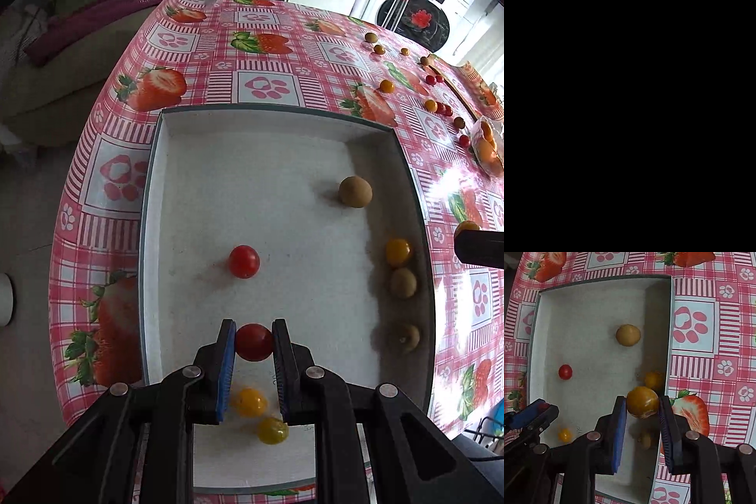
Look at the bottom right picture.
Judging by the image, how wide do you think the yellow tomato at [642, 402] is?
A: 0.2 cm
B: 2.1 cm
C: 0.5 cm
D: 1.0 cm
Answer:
B: 2.1 cm
